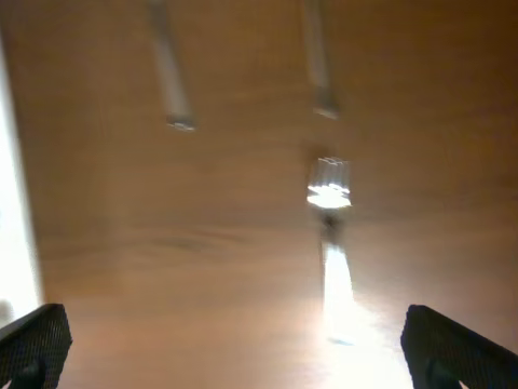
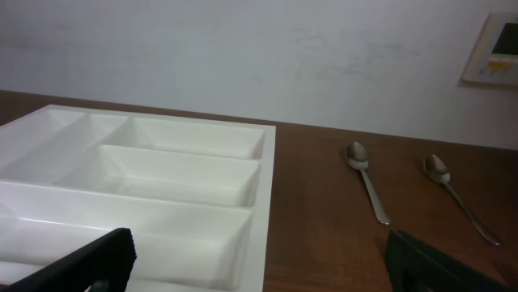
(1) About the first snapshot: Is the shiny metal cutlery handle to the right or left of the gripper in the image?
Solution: left
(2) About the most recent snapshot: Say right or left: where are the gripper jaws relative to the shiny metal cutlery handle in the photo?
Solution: left
